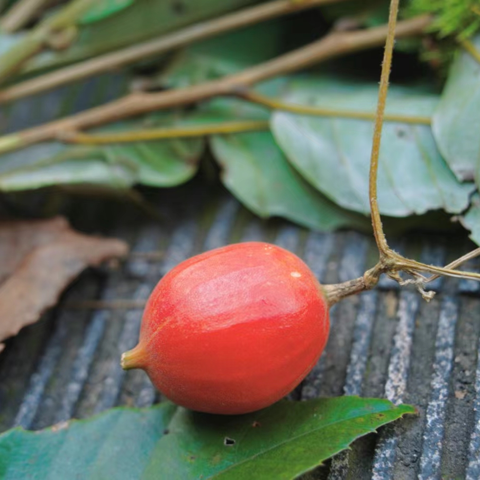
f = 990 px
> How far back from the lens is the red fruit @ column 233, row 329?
~29.1 centimetres
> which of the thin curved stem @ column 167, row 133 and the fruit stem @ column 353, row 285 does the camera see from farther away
the thin curved stem
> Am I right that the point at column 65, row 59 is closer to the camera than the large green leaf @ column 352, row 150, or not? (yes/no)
no
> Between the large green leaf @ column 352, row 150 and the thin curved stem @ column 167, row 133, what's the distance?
~8.4 centimetres
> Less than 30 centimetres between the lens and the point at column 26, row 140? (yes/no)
no
